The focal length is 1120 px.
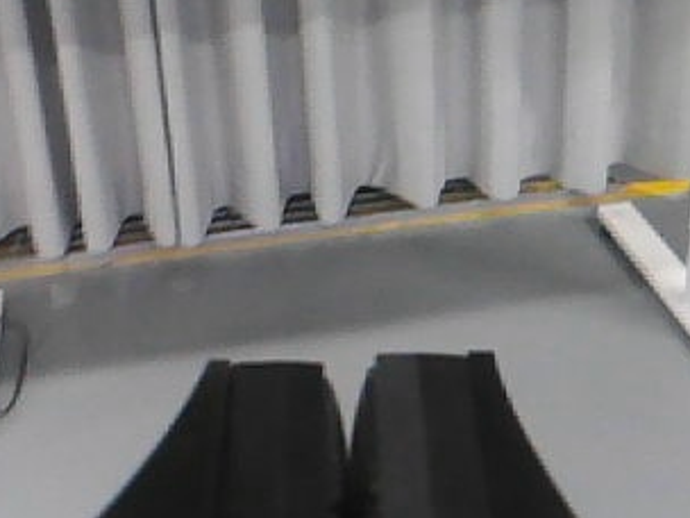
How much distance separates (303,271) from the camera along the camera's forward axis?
180.6cm

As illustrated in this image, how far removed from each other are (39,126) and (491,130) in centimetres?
72.9

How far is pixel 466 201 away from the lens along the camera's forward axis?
6.328 ft

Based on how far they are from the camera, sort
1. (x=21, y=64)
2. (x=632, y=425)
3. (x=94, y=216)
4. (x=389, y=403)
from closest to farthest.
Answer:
(x=389, y=403)
(x=632, y=425)
(x=21, y=64)
(x=94, y=216)

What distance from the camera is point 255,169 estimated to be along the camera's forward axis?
5.881ft

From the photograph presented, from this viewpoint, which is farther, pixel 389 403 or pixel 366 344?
pixel 366 344

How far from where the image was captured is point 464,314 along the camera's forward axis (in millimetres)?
1697

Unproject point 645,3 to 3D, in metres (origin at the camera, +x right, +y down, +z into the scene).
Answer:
(0.501, -0.425, 1.836)

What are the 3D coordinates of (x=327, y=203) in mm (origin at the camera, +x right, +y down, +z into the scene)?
(-29, -92, 1850)

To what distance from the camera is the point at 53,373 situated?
161.4 cm

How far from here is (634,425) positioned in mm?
1488

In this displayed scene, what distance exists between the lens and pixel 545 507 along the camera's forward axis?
9.9 cm

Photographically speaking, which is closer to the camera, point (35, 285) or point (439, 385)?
point (439, 385)

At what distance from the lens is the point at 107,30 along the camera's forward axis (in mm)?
1641

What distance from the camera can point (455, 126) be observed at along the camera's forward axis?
1.887m

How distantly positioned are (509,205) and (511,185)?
0.037m

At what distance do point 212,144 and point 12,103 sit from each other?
0.314 metres

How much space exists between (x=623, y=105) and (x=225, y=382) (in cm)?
189.5

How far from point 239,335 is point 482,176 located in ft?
1.737

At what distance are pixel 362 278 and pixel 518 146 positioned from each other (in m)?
0.361

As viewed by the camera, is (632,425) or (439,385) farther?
(632,425)

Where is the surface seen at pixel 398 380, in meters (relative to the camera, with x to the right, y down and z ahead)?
(0.005, 0.012, 0.115)

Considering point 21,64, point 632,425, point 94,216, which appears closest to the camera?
point 632,425
